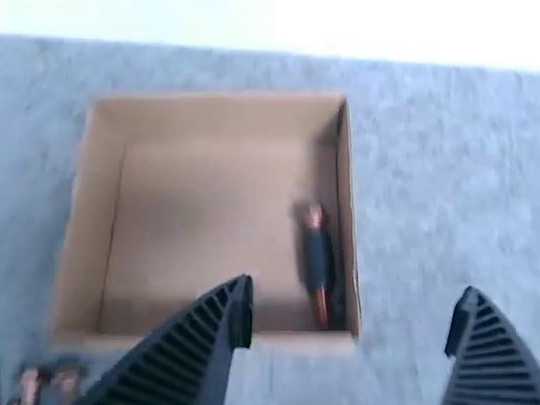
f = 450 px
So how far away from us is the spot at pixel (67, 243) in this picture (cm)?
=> approximately 25.1 centimeters
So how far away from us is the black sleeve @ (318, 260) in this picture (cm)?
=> approximately 27.2 centimeters
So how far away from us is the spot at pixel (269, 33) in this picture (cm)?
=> approximately 33.7 centimeters
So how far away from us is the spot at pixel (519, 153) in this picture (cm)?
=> approximately 30.0 centimeters
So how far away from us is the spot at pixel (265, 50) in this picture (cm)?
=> approximately 34.8 centimeters
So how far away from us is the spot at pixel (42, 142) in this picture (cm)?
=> approximately 33.3 centimeters
